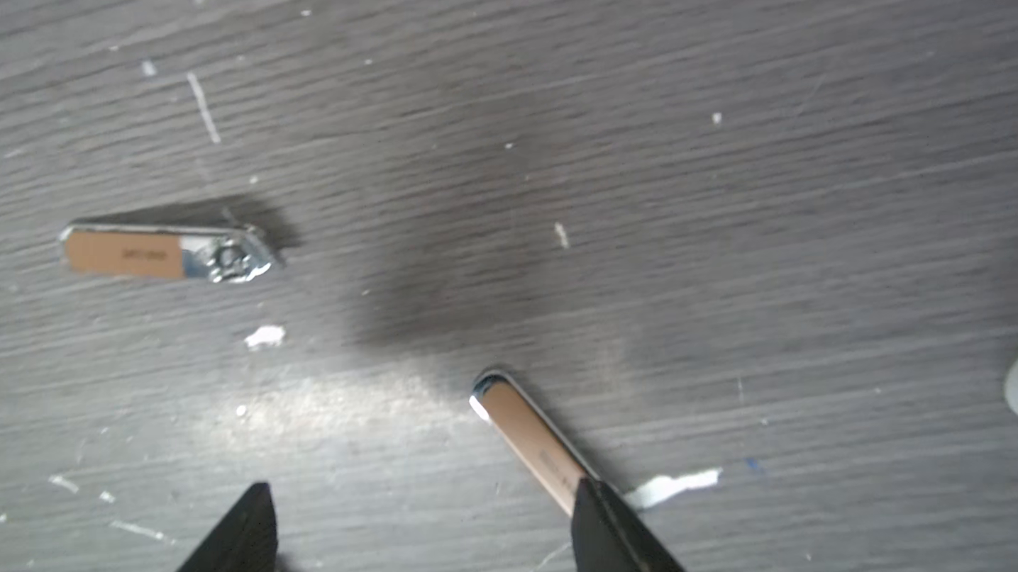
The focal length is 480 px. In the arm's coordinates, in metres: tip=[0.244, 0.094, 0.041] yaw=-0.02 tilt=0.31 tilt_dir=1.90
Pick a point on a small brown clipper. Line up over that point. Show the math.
Small brown clipper: pixel (169, 250)
Going straight down, the gripper lands at: (460, 411)
Error right in the image ~ -0.077 m
Error up in the image ~ 0.039 m
Image right, in the arm's axes = (cos(yaw), sin(yaw)) = (cos(-0.02), sin(-0.02)) = (1.000, -0.020)
Image up, in the arm's axes = (-sin(yaw), cos(yaw)) = (0.020, 1.000)
Move = error right * image right + error up * image up = -0.077 * (1.000, -0.020) + 0.039 * (0.020, 1.000) = (-0.076, 0.041) m
New position = tip + move = (0.244, 0.094) + (-0.076, 0.041) = (0.168, 0.135) m
Distance to move = sqrt((-0.076)**2 + 0.041**2) = 0.086 m
Lined up before the move (within 0.02 m)? 0.086 >= 0.02, so no
